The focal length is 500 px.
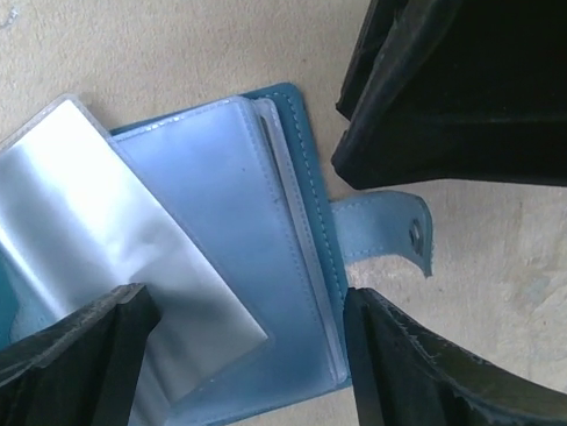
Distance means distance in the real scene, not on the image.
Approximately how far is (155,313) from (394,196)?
0.09 m

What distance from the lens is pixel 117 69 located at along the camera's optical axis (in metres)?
0.15

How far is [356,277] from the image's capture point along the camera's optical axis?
0.567ft

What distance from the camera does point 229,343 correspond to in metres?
0.16

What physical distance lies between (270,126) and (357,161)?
35 millimetres

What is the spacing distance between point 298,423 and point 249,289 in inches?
2.27

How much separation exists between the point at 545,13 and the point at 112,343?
10.8 centimetres

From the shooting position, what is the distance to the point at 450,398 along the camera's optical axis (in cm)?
7.1

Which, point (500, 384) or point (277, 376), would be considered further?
point (277, 376)

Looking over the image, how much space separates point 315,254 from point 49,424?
0.10 metres

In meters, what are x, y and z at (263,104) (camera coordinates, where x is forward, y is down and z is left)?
(0.148, -0.032, 0.006)

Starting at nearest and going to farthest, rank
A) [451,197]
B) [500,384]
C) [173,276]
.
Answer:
[500,384] < [173,276] < [451,197]

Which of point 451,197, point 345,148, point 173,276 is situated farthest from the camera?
point 451,197

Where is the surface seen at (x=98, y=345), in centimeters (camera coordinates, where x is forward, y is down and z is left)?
(10.7, 2.9, 4.0)

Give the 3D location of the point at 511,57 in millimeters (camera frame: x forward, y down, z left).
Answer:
(90, -28, -40)

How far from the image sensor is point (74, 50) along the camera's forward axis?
0.14 m

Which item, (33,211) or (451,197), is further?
(451,197)

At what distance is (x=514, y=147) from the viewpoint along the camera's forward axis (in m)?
0.11

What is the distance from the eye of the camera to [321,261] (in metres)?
0.16

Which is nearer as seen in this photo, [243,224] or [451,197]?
[243,224]

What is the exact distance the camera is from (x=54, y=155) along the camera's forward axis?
141 millimetres

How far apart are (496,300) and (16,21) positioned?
183mm

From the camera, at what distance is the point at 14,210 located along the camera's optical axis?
14.0 cm
